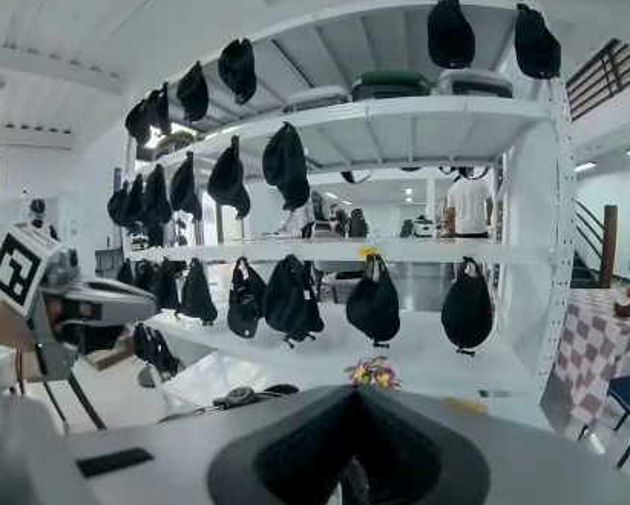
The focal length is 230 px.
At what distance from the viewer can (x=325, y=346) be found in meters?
0.845

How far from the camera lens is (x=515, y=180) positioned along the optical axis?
0.787 m

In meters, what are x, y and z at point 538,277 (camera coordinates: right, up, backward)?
(1.025, -0.093, -0.758)

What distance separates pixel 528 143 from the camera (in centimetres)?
71.3

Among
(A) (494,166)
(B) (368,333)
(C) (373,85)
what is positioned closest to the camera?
(B) (368,333)

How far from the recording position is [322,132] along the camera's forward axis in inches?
30.15

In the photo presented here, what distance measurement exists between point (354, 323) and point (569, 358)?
101.6 cm

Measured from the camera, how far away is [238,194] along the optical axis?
754 mm

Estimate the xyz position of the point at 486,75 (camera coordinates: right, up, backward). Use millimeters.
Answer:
(574, 664, -585)

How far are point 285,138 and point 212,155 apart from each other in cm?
42.3

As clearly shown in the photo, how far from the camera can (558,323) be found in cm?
42.4

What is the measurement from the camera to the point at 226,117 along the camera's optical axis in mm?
1500

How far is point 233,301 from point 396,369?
2.074ft

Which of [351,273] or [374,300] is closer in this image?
[374,300]

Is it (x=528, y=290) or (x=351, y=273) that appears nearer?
(x=528, y=290)

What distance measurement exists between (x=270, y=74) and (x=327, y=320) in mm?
1256

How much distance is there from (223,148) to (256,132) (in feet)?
0.515

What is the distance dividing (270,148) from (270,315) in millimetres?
516

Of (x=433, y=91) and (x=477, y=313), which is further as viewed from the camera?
(x=433, y=91)

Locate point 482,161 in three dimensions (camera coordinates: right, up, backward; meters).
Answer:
(0.813, 0.482, -0.941)

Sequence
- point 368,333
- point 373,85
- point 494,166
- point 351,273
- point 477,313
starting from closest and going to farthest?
point 477,313, point 368,333, point 373,85, point 494,166, point 351,273

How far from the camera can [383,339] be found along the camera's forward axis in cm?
65.8

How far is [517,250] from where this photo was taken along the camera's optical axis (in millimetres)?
473
